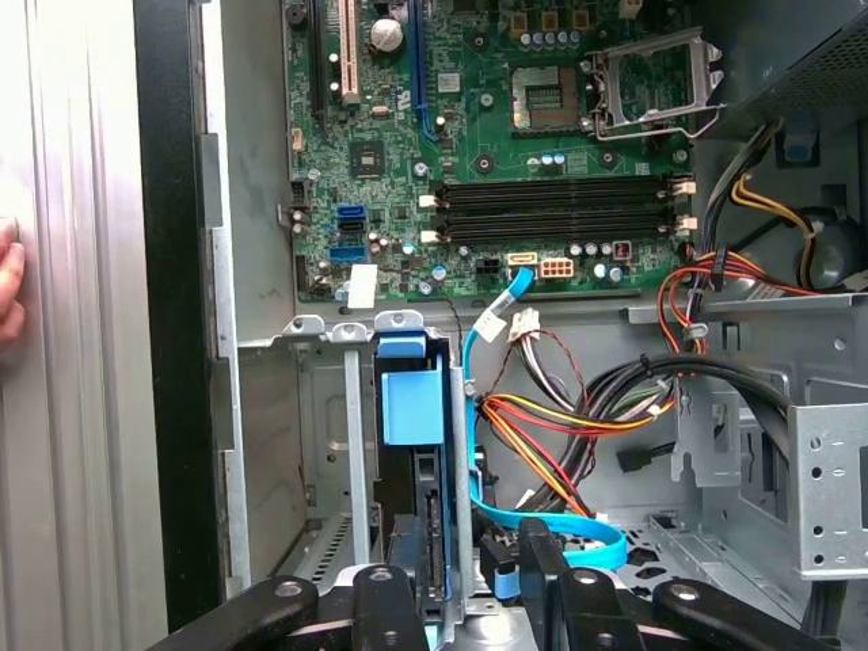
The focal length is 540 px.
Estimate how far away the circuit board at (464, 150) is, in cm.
32.8
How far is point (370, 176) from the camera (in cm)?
32.8
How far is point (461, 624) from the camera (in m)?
0.218
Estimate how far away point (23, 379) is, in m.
0.357
